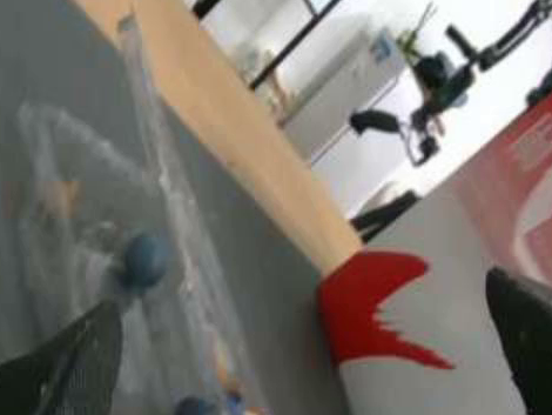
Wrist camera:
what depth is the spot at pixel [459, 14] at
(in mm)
3021 millimetres
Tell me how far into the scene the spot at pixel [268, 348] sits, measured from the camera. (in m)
0.373 metres
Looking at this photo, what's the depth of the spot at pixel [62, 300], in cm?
21.5 centimetres
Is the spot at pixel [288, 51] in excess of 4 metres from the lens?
no
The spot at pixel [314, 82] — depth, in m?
3.001 metres
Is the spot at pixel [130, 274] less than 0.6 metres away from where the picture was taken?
yes
